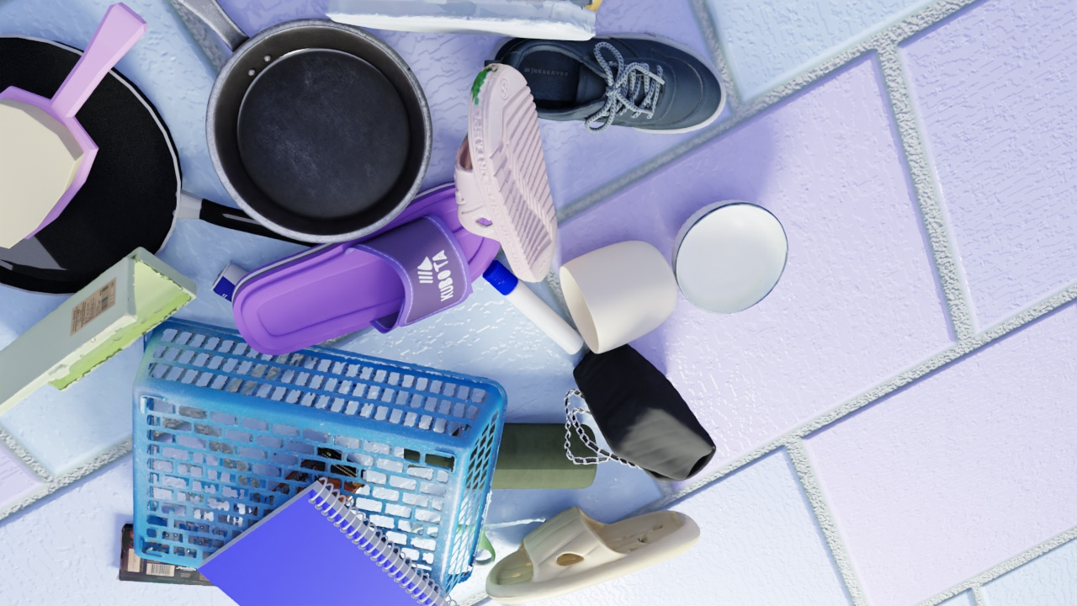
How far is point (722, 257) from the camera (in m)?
0.760
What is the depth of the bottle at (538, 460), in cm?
84.4
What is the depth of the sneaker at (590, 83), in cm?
69.1
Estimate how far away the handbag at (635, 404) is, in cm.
80.8
